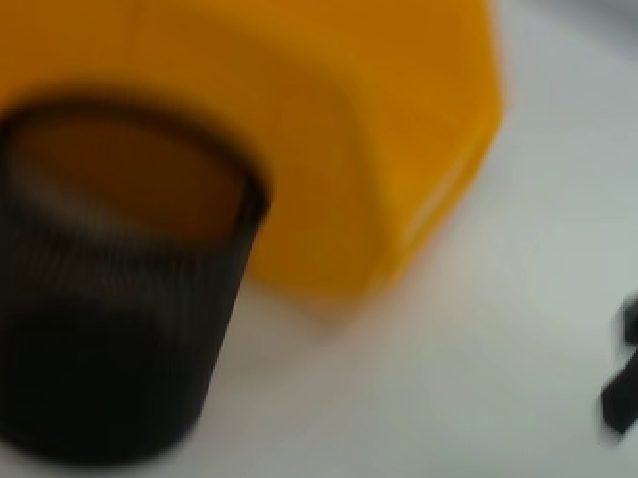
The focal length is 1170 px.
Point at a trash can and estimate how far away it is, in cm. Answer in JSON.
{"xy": [120, 244], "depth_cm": 32.4}
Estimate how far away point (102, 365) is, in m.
0.361
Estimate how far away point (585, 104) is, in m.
0.670
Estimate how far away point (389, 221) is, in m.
0.433
